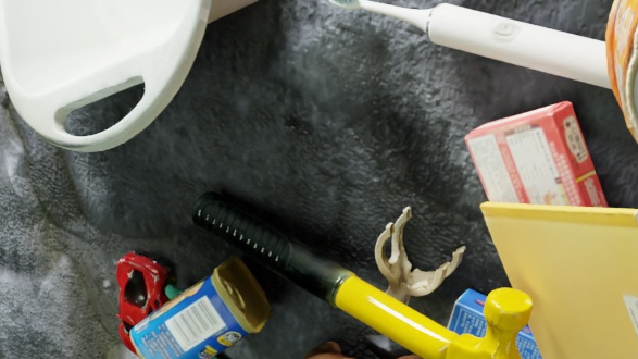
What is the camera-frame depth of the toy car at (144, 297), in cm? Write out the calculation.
Edge pixels: (128, 252), (134, 353)
Actual size parallel to the image plane ≈ 8.8 cm
Size in pixels = √((134 − 128)² + (353 − 252)²) = 101 px
Focal length ≈ 1000 px
Distance from the camera = focal length × actual size ÷ size in pixels = 1000 × 8.8 ÷ 101 = 87.1 cm
